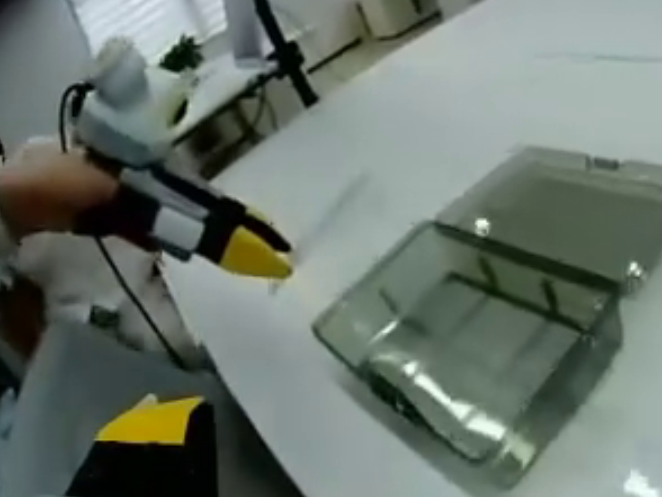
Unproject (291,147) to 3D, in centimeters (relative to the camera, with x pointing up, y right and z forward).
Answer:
(16.6, -7.0, 79.1)

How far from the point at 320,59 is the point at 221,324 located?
192.78 inches

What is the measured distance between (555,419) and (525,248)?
120mm

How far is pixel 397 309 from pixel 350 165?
0.301 meters

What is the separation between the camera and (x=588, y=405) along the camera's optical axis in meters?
0.213

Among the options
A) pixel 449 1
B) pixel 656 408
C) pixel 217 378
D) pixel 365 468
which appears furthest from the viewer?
pixel 449 1

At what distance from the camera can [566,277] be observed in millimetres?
239

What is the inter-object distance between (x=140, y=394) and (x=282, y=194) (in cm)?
37.4

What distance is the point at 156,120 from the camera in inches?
11.77

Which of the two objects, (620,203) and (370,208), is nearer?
(620,203)

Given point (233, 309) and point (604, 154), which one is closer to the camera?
point (604, 154)

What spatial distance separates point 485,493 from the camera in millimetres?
213

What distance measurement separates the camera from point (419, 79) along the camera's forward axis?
74.5cm

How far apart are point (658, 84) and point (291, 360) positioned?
0.453 meters

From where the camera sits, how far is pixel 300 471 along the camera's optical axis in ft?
0.944

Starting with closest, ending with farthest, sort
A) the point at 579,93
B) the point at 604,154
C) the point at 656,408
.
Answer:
the point at 656,408
the point at 604,154
the point at 579,93

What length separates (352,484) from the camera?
10.25 inches

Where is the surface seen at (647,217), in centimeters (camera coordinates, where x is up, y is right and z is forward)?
(1.7, 19.4, 24.8)

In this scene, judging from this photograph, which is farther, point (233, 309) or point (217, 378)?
point (233, 309)

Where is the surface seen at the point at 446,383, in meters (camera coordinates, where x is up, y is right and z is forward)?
(-0.084, 0.067, 0.278)

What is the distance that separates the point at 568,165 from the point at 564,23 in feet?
1.633

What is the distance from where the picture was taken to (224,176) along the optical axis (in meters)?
0.864

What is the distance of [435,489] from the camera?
0.754 feet
